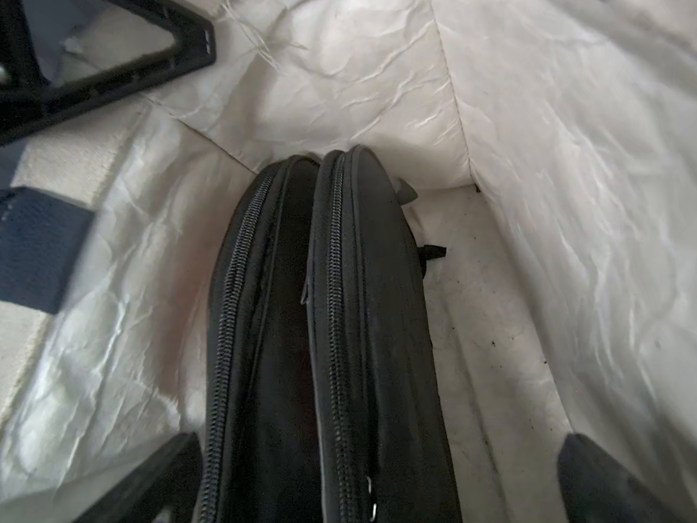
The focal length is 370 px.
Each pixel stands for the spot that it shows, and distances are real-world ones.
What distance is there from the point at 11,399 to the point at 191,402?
0.229 feet

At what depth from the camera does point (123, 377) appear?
175 millimetres

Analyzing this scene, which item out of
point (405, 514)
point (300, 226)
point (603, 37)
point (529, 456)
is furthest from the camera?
point (529, 456)

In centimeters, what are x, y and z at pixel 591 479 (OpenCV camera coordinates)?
(5.4, 4.5, 7.7)

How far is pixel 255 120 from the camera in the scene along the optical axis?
0.604ft

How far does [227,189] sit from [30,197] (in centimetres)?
7.6

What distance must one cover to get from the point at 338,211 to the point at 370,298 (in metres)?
0.040

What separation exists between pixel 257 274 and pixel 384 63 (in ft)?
0.370

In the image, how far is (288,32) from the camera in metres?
0.158

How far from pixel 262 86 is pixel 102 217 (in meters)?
0.084

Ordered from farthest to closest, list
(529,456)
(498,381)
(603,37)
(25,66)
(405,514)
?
(498,381), (529,456), (405,514), (25,66), (603,37)

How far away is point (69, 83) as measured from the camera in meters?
0.131

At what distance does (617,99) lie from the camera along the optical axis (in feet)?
0.230

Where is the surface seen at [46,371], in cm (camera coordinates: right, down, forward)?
(-11.6, 3.9, 15.7)

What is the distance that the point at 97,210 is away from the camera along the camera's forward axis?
0.499 feet

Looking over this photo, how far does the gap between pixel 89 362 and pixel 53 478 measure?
0.044 meters

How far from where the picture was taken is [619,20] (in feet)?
0.203

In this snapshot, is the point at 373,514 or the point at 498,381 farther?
the point at 498,381

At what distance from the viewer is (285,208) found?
19.3 centimetres

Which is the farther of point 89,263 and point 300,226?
point 300,226

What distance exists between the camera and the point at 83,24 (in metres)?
0.135

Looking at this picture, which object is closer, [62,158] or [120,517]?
[120,517]

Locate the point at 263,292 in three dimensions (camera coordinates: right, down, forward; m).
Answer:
(-0.039, 0.013, 0.178)
